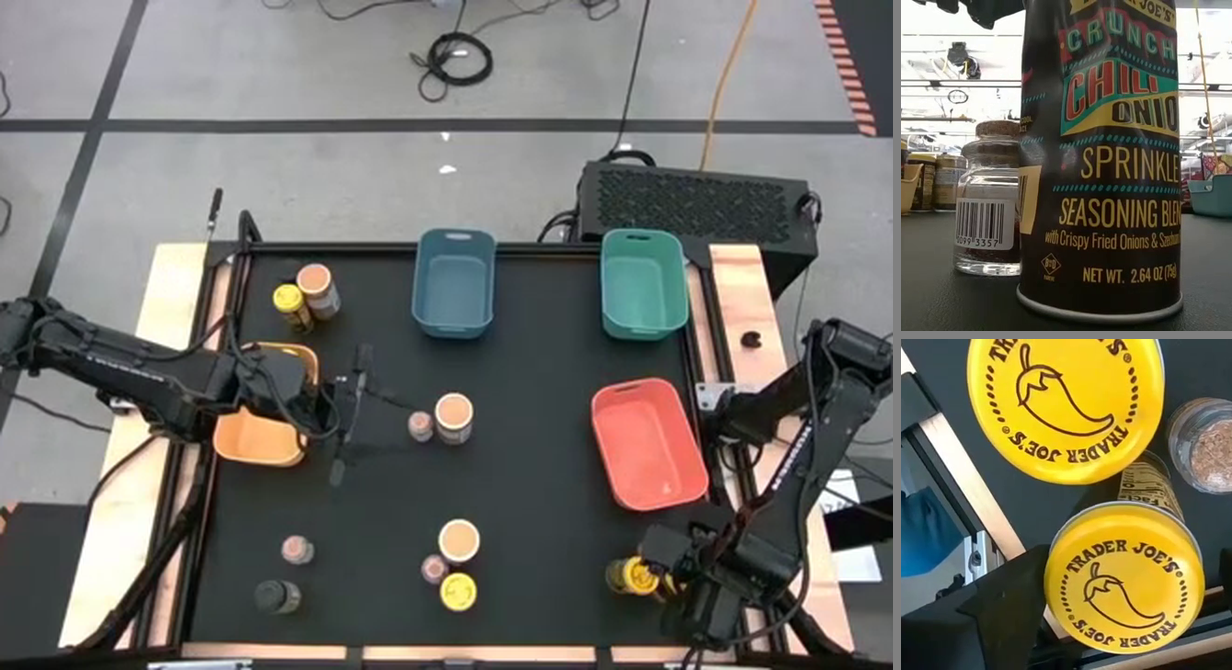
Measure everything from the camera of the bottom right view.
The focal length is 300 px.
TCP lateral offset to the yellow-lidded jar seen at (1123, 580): 0.7 cm to the left
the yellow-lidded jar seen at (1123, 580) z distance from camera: 8.6 cm
